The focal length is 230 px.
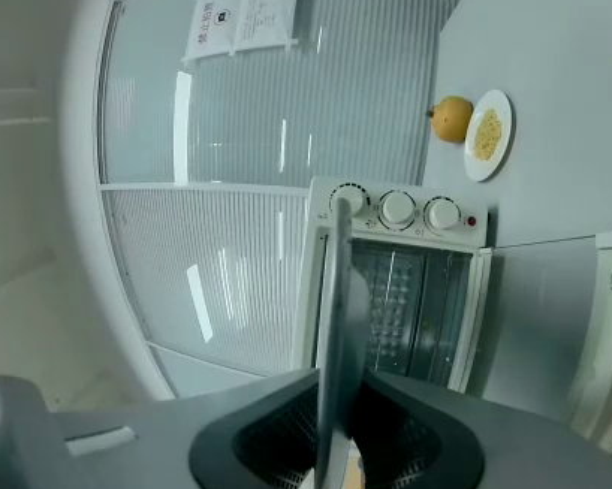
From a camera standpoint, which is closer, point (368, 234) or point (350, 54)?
point (368, 234)

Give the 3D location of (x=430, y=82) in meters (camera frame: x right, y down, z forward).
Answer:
(0.382, -0.544, 0.590)

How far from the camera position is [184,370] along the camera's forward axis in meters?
1.448

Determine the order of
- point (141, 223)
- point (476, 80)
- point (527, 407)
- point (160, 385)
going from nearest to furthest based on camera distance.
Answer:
point (527, 407), point (476, 80), point (141, 223), point (160, 385)

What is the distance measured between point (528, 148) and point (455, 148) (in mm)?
261

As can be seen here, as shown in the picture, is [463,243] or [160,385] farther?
[160,385]

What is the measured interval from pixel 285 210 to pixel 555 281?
0.802 m

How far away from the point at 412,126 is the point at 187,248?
3.486 feet

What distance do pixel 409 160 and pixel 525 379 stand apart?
706 mm

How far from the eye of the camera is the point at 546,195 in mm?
156

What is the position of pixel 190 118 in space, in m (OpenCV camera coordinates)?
(-0.476, -0.506, 0.837)

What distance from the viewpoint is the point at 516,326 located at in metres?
0.177

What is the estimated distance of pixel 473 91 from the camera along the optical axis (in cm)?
32.7

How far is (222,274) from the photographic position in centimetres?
103.7

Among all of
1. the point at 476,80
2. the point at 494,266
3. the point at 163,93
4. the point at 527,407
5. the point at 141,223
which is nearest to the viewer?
the point at 527,407

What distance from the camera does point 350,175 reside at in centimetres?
75.8

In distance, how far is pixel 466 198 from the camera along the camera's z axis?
25.2 cm

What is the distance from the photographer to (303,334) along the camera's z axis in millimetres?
285

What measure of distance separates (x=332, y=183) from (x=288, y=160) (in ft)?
1.847

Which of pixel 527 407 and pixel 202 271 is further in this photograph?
pixel 202 271

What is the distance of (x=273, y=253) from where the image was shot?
0.930 meters

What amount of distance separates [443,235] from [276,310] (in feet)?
2.928

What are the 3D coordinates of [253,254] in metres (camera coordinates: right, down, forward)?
(-0.221, 0.043, 0.955)
